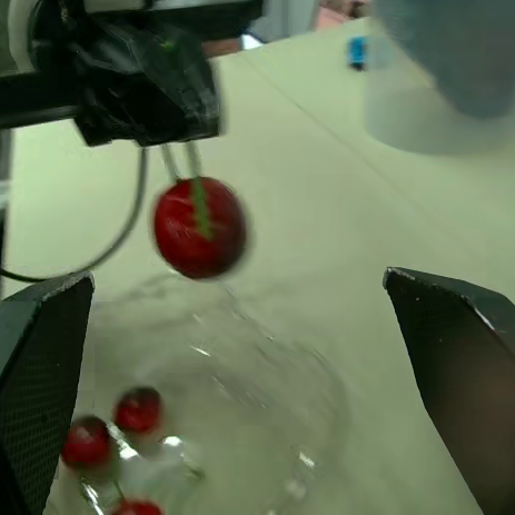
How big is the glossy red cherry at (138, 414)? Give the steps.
True size: about 2.6 cm
Edges: (138, 388), (138, 433)
Size in the image = 433 - 388 = 45 px
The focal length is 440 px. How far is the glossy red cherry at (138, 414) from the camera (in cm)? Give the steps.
Depth = focal length * true size / size in the image = 440 * 2.6 / 45 = 25.4 cm
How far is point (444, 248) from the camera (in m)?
0.35
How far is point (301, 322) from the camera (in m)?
0.32
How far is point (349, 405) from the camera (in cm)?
26.3
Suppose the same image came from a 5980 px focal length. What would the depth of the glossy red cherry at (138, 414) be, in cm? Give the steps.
Depth = focal length * true size / size in the image = 5980 * 2.6 / 45 = 345.5 cm
